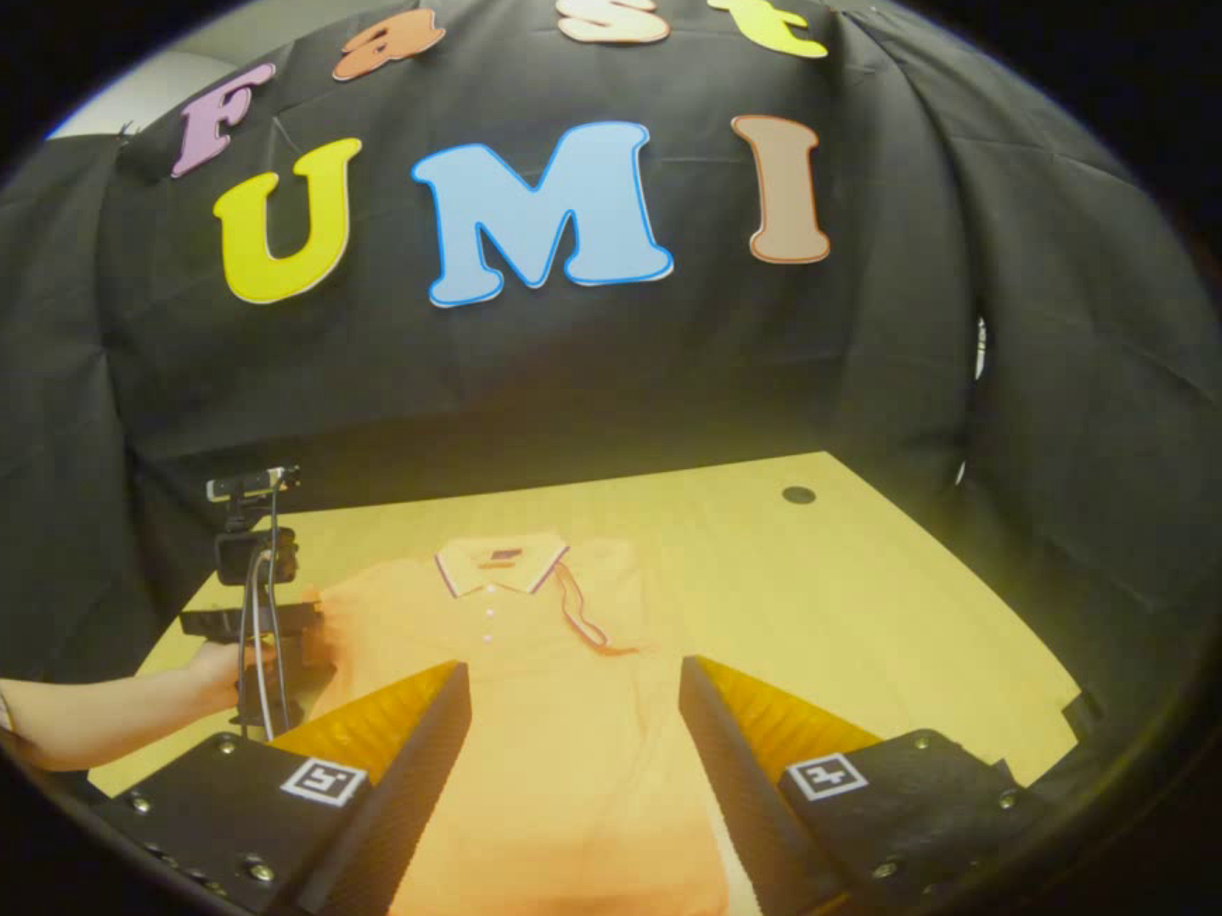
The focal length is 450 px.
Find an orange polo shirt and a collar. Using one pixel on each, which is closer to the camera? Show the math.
Orange polo shirt: pixel (562, 814), depth ≈ 25.6 cm
Collar: pixel (511, 561), depth ≈ 55.1 cm
Compare the depths: 25.6 < 55.1
Closer: orange polo shirt
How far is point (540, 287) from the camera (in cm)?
58.8
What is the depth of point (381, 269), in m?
0.565
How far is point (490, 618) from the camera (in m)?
0.469
